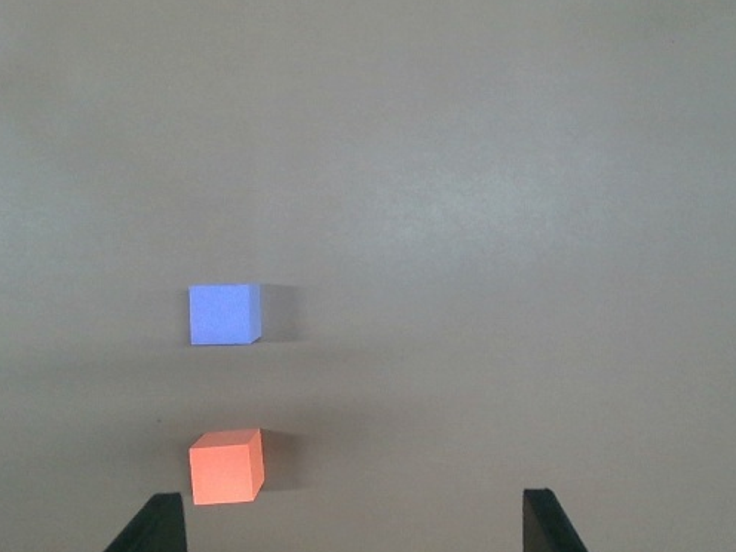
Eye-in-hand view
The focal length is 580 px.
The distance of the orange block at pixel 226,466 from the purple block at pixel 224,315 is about 15.7 centimeters.
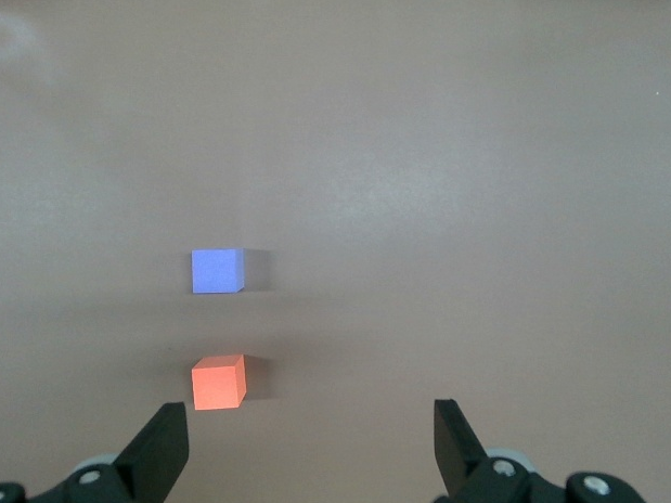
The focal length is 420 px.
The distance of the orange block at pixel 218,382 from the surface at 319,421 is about 17.6 centimeters.
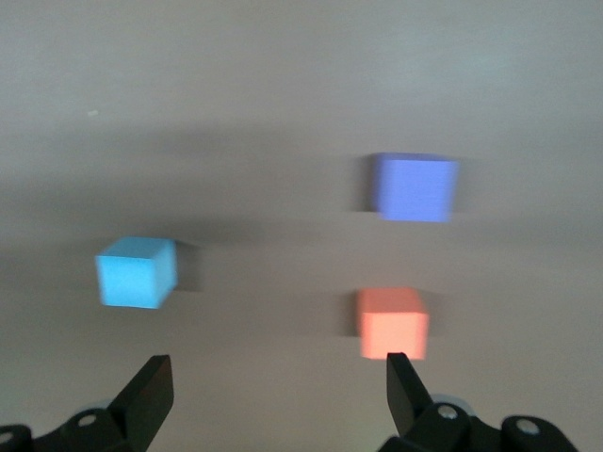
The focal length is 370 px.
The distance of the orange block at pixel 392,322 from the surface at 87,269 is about 38.0 centimeters.
